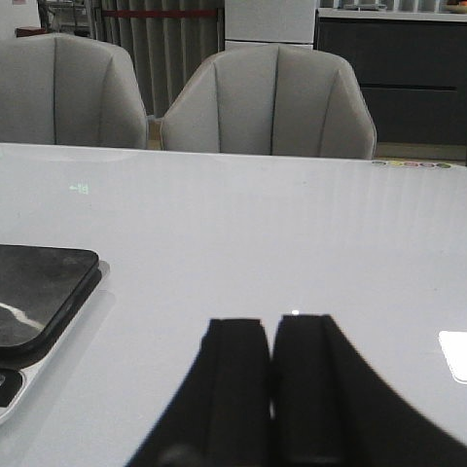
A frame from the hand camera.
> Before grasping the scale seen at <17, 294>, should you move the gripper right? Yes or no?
No
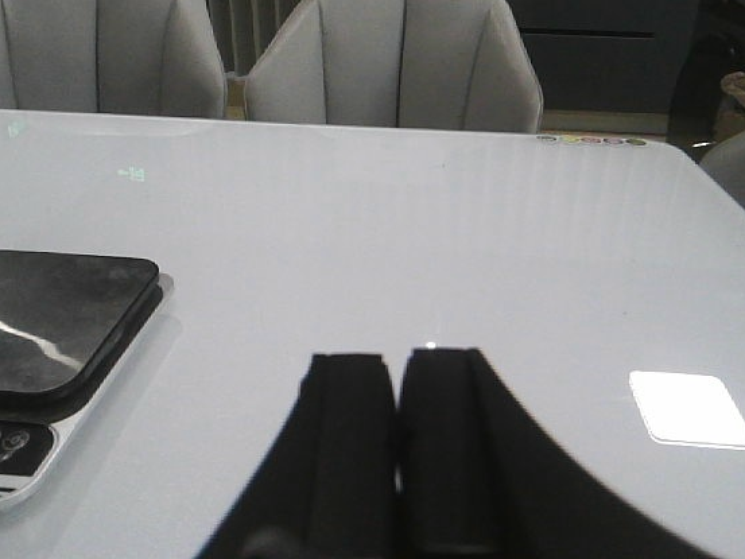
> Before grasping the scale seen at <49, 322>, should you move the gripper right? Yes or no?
No
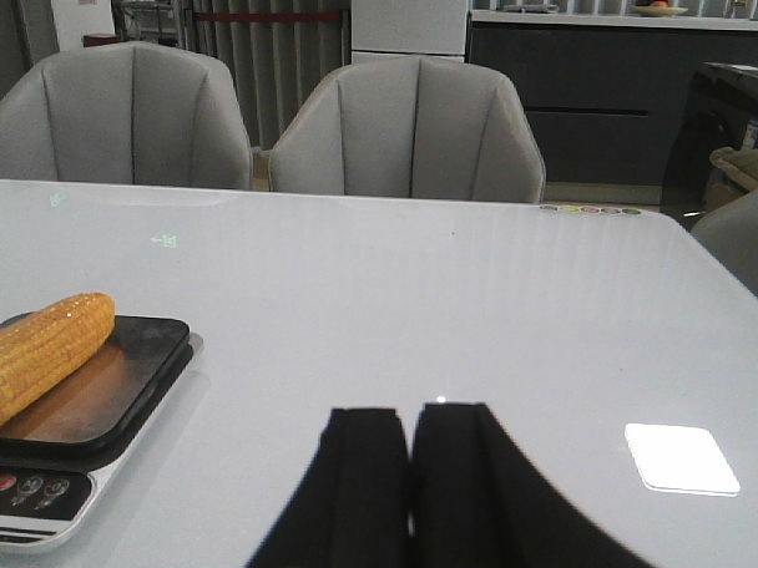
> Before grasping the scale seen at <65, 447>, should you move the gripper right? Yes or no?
No
